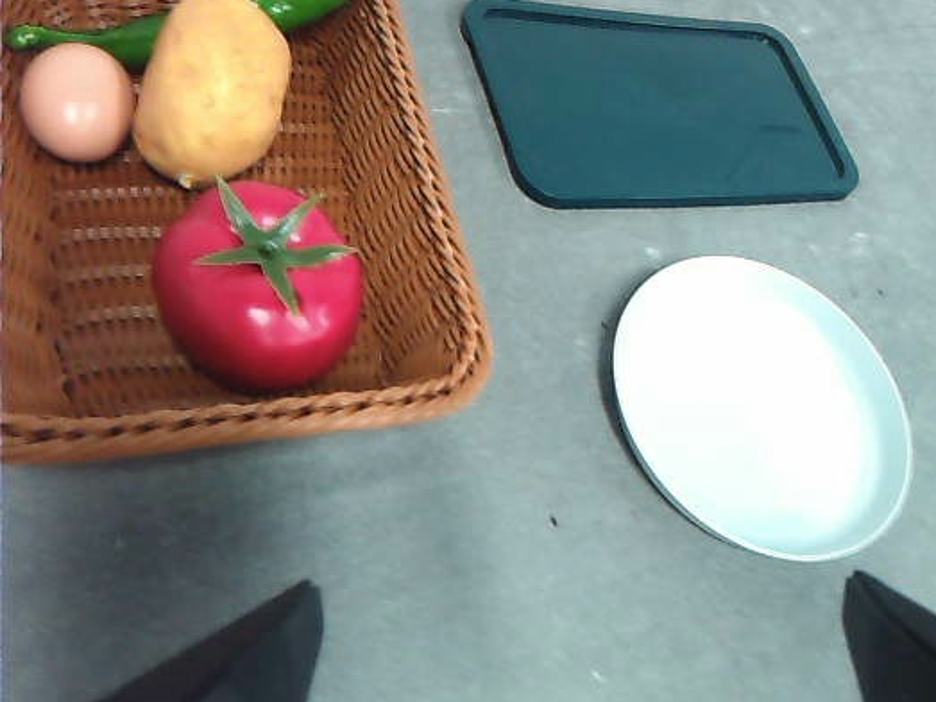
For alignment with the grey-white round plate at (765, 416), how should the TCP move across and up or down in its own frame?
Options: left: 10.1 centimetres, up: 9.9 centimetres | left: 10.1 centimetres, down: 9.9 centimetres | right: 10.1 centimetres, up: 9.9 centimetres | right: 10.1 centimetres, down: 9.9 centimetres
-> right: 10.1 centimetres, down: 9.9 centimetres
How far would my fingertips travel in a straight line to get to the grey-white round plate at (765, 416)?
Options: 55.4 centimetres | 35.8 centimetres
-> 35.8 centimetres
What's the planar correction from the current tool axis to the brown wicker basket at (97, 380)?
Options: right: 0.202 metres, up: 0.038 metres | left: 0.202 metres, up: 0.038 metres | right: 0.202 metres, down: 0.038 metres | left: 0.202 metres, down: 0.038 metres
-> left: 0.202 metres, down: 0.038 metres
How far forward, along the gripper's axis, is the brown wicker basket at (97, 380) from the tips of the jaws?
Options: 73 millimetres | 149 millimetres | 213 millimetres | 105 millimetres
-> 213 millimetres
